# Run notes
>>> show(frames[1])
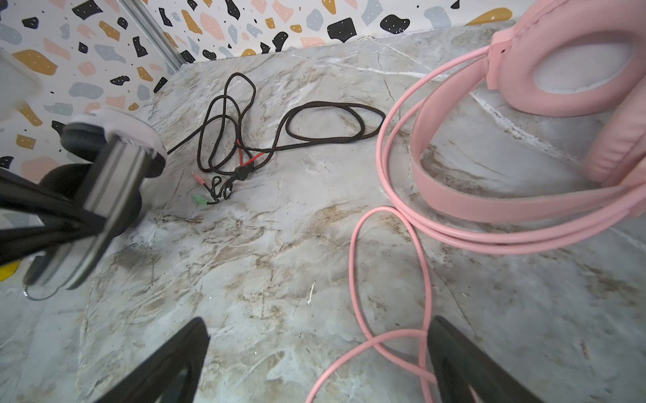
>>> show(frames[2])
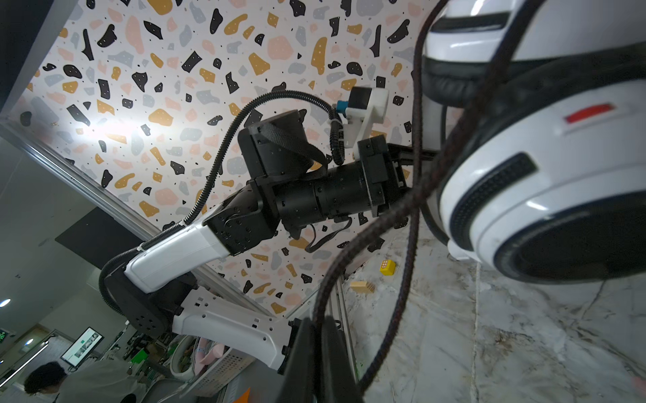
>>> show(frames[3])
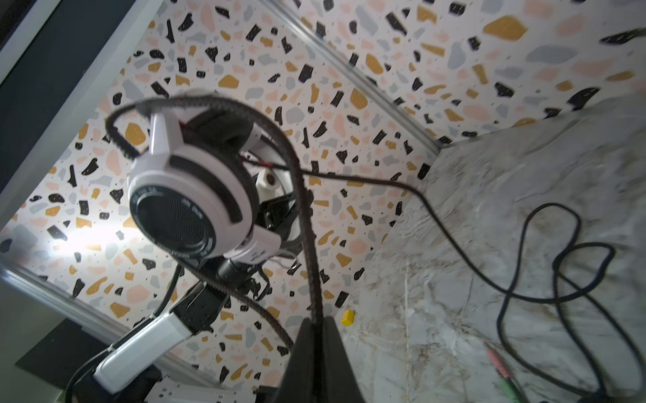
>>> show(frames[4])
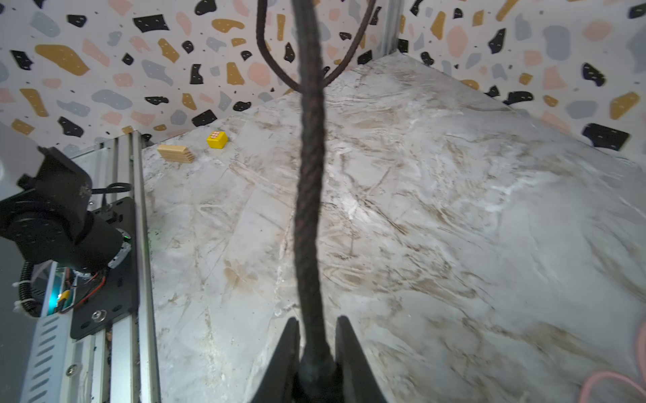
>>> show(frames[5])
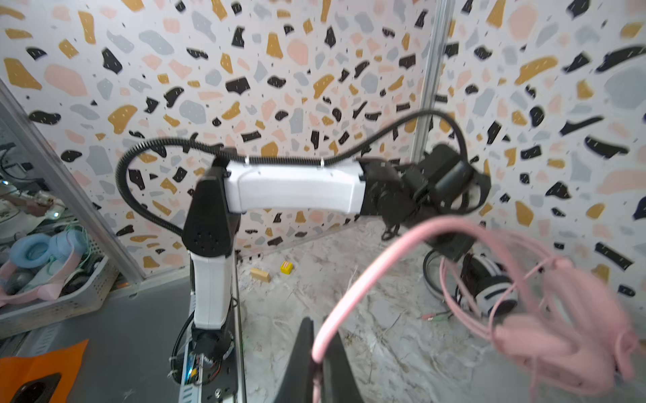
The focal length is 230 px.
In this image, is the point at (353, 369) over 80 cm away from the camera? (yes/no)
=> no
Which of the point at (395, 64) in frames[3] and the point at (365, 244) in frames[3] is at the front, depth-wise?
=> the point at (395, 64) in frames[3]
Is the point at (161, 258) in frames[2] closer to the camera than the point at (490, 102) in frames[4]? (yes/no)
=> yes
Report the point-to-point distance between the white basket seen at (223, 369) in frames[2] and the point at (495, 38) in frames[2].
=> 93.7 cm
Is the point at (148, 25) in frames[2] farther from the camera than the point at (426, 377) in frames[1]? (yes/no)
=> yes
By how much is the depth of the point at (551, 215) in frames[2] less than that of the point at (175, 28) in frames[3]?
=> 61.2 cm
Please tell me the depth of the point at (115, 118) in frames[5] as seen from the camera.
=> 52.5 cm
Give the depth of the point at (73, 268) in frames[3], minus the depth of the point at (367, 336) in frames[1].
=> 50.8 cm
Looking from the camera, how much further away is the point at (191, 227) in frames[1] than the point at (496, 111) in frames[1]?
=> 6.0 cm
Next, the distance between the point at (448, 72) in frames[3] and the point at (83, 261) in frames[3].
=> 111.4 cm
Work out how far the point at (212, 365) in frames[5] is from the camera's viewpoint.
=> 50.4 cm
